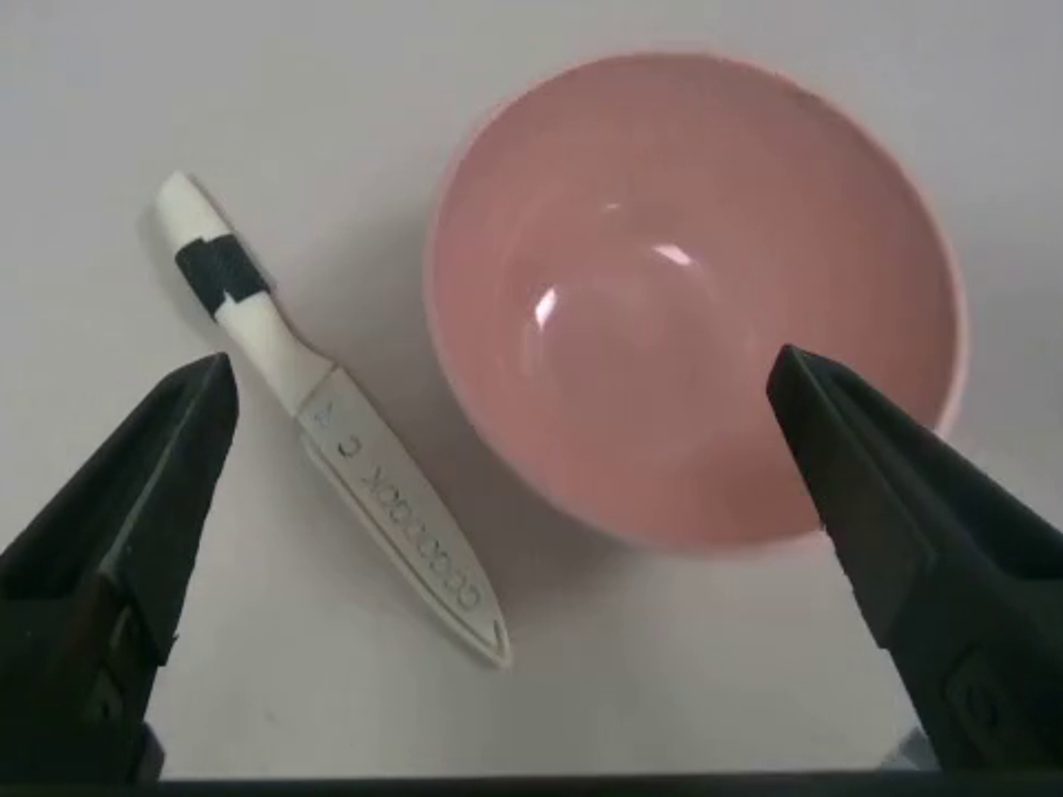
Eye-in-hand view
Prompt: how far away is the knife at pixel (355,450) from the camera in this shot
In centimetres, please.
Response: 24.5

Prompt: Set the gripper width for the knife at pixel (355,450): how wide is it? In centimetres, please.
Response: 2.6

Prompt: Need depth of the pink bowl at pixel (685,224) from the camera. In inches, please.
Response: 10.1

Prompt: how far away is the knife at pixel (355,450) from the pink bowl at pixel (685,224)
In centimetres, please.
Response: 14.0

